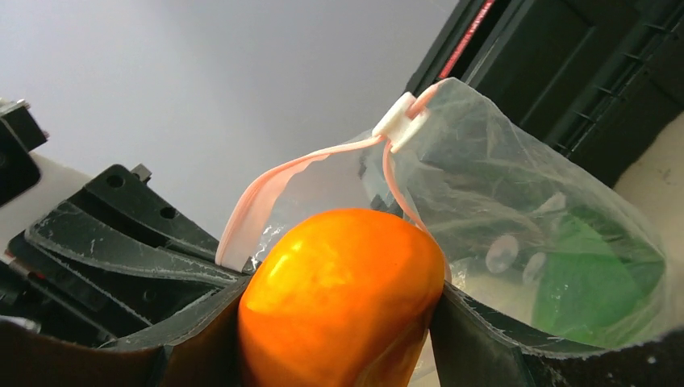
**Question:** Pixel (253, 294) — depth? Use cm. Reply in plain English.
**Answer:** The estimated depth of pixel (253, 294) from the camera is 10.3 centimeters.

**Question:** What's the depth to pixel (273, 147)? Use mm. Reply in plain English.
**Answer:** Pixel (273, 147) has a depth from the camera of 704 millimeters.

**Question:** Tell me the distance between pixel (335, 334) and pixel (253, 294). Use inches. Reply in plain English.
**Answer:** Taking depth into account, pixel (335, 334) and pixel (253, 294) are 1.1 inches apart.

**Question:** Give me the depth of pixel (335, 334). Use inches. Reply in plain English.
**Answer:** The distance between the lens and pixel (335, 334) is 3.6 inches.

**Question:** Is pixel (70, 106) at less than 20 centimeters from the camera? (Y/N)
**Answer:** N

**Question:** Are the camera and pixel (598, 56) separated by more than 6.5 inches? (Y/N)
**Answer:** Y

